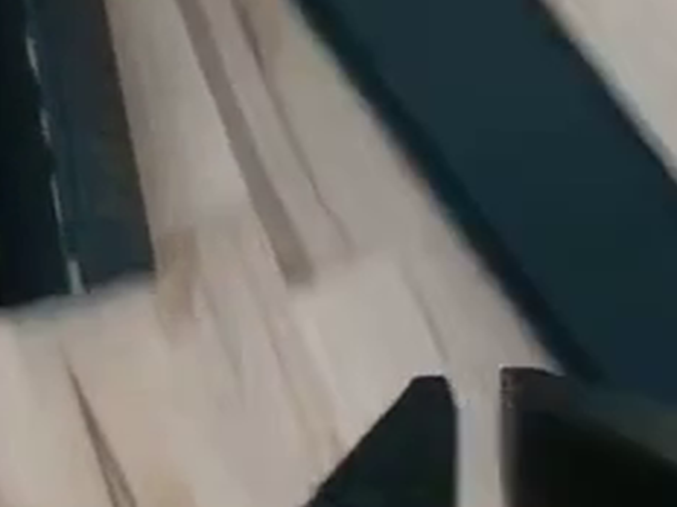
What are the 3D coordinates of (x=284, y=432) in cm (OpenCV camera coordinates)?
(-1.5, 5.1, 26.9)

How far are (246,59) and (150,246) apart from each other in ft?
0.21

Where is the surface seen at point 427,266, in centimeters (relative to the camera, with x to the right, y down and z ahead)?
(2.6, 0.4, 26.8)

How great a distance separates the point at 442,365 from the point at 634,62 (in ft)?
0.34

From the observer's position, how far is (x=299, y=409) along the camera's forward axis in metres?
0.27

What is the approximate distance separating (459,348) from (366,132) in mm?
69

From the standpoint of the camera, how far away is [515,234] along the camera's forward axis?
23.9 centimetres

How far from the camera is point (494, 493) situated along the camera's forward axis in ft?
0.83

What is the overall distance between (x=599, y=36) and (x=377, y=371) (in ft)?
0.38

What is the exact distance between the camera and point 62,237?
0.29 m

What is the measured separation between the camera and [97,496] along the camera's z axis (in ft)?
0.91

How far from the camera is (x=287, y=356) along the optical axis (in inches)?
10.73

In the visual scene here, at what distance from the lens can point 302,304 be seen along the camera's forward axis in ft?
0.90

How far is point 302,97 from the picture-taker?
0.28m

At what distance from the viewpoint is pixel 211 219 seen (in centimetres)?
28.4

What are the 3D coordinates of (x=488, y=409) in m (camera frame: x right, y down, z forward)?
(0.042, 0.043, 0.259)
